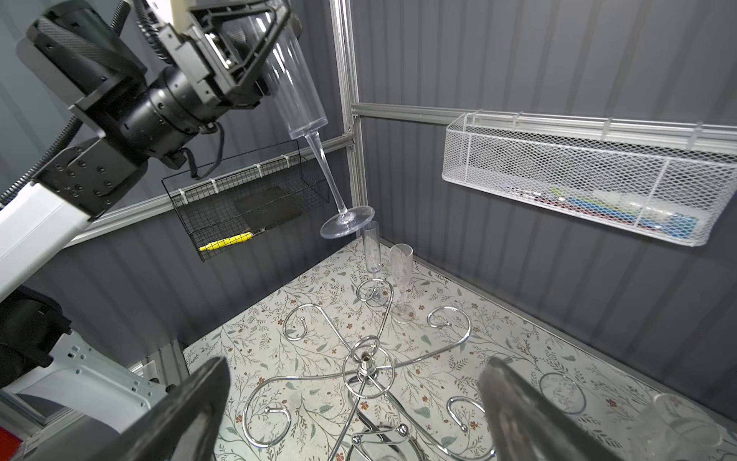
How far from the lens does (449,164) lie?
57.6 centimetres

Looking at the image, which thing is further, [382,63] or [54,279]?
[382,63]

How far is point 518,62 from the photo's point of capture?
0.508 m

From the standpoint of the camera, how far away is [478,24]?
0.533 m

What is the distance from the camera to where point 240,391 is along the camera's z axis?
23.99 inches

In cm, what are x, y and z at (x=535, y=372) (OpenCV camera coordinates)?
(39.7, 30.4, 56.6)

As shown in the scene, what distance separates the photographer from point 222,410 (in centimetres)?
9.0

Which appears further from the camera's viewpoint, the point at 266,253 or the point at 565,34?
the point at 266,253

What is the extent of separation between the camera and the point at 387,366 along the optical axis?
0.614 m

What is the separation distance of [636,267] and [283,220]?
76.7cm

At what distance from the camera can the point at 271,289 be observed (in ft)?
3.018

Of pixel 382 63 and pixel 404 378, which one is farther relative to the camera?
pixel 382 63

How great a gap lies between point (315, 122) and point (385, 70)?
0.596 meters

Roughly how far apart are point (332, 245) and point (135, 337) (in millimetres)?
644

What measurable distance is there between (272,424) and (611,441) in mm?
636

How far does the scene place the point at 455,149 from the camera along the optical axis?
54.9 centimetres

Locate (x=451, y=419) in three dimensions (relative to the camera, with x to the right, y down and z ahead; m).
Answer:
(0.195, 0.364, 0.516)
